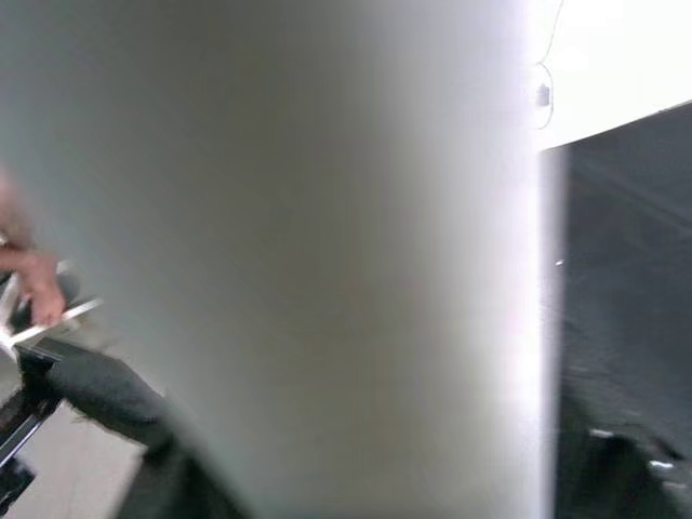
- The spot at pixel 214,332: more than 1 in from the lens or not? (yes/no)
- yes
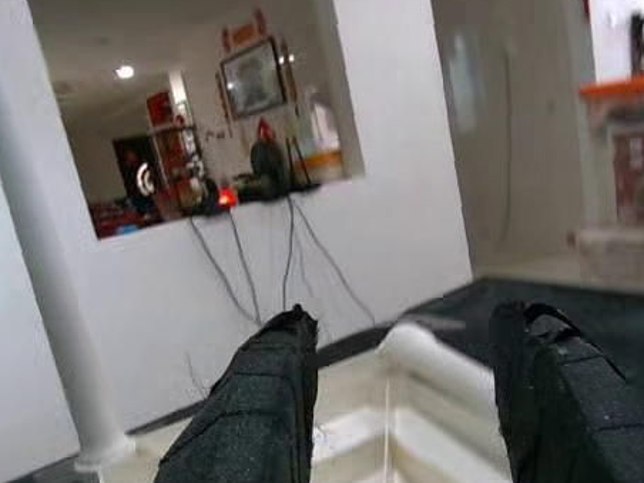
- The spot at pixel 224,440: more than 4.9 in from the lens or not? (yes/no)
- no
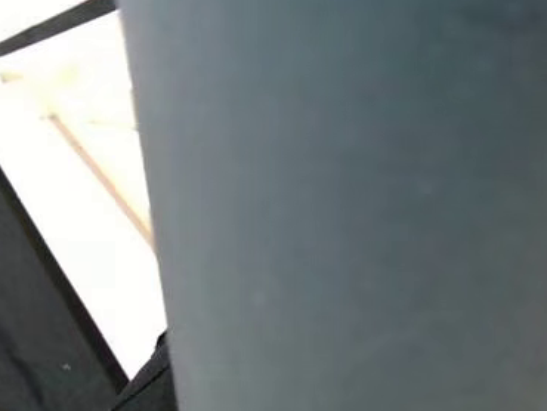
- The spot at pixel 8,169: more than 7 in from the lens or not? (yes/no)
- yes
